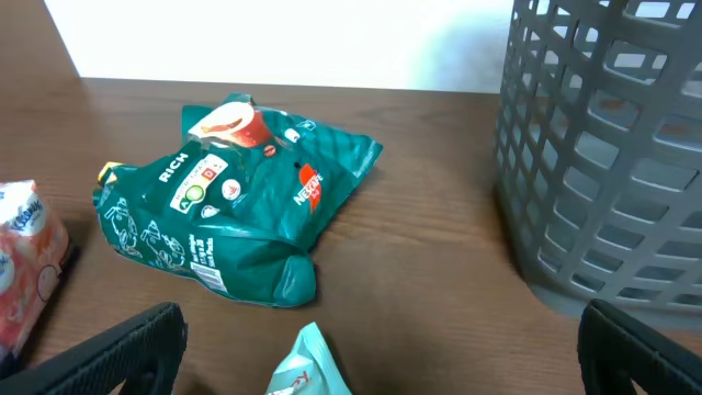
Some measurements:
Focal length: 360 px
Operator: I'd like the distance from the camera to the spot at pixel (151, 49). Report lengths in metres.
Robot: Approximately 0.601 m
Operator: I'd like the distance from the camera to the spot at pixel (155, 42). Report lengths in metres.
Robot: Approximately 0.592 m
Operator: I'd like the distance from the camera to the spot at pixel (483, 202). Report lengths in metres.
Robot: Approximately 0.371 m
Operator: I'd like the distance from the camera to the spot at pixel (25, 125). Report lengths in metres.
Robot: Approximately 0.496 m
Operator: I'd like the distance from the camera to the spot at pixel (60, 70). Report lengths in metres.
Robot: Approximately 0.619 m
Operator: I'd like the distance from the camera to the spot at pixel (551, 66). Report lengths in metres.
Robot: Approximately 0.218 m
